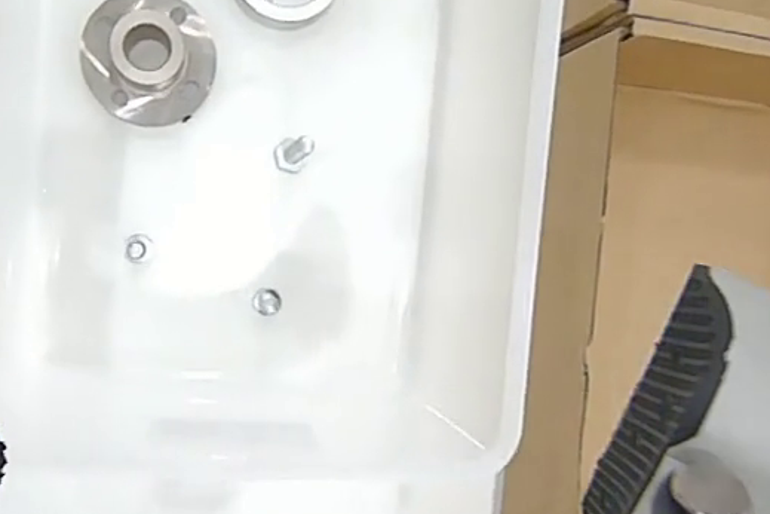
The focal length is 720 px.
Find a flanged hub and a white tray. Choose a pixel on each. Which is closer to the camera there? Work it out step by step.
Flanged hub: at (150, 60), depth ≈ 29.2 cm
White tray: at (527, 129), depth ≈ 24.6 cm
Depths: 24.6 < 29.2
Closer to the camera: white tray
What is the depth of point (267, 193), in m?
0.321
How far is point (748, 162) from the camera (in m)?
0.368
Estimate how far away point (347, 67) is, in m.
0.322
